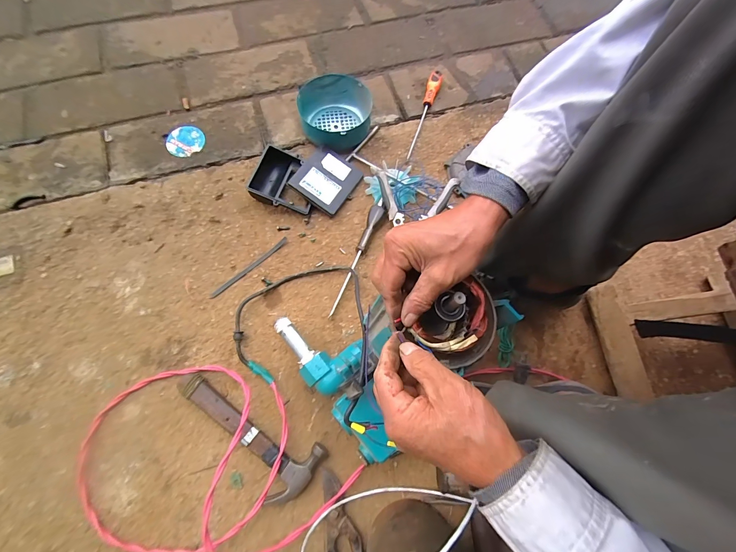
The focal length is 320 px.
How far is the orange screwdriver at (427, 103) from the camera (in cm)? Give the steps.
Edge pixels: (438, 70), (407, 163)
True size across the view ≈ 21.0 cm
Size in the image = √((438 - 407)² + (163 - 70)²) = 98 px
Distance from the camera = focal length · true size / size in the image = 320 · 21.0 / 98 = 68.6 cm
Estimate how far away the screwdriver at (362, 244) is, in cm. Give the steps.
Edge pixels: (383, 204), (328, 316)
True size across the view ≈ 22.7 cm
Size in the image = √((383 - 328)² + (316 - 204)²) = 125 px
Distance from the camera = focal length · true size / size in the image = 320 · 22.7 / 125 = 58.1 cm
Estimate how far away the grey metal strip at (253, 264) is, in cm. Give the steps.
Edge pixels: (210, 298), (287, 239)
True size across the view ≈ 17.1 cm
Size in the image = √((287 - 210)² + (298 - 239)²) = 97 px
Distance from the camera = focal length · true size / size in the image = 320 · 17.1 / 97 = 56.4 cm
